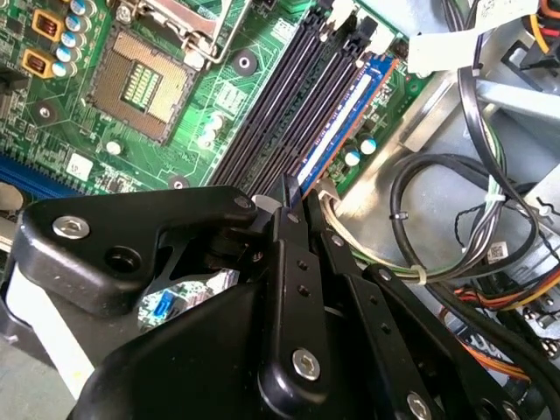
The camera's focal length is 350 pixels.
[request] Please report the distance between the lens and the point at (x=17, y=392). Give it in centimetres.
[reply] About 18.3 centimetres.
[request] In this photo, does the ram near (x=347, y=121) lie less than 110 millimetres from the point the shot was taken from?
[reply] no
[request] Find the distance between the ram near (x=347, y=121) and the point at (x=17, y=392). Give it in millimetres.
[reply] It comes to 220 millimetres.
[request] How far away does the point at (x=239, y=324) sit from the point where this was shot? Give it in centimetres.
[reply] Somewhere near 7.4 centimetres.
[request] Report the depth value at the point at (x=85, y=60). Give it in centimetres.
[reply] It's about 16.4 centimetres away.
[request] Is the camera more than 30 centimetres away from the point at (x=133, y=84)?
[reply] no
